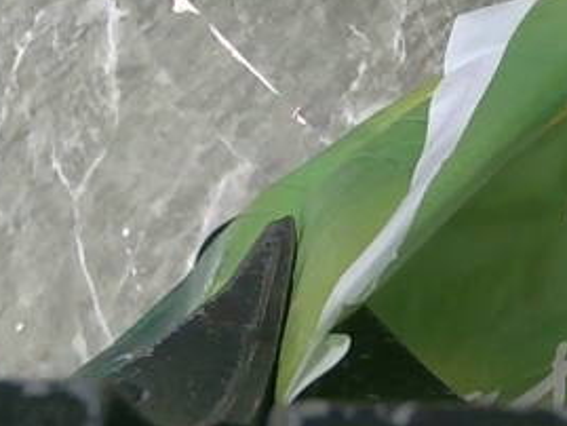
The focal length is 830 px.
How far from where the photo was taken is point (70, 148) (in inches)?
17.08

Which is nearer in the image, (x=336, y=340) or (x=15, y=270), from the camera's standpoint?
(x=336, y=340)

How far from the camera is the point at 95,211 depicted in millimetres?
415

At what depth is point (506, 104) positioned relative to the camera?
0.353 ft

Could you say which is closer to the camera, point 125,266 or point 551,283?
point 551,283

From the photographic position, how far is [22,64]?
0.46m

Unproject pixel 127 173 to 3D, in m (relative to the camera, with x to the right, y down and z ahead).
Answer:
(-0.078, -0.020, 0.420)

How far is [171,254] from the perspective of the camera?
39.7 cm

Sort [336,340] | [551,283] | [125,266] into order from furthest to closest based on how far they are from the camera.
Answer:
[125,266], [551,283], [336,340]

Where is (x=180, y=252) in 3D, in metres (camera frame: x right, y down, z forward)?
(-0.048, 0.018, 0.396)

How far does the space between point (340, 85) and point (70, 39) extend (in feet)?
0.52

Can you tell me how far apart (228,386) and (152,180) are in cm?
34.2

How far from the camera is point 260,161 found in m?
0.41

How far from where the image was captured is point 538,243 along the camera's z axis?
157mm

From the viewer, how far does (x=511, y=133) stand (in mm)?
105

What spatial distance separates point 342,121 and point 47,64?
0.17 meters

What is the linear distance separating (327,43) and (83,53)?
0.14 meters

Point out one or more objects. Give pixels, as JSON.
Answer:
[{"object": "crinkled green bag", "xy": [509, 247]}]
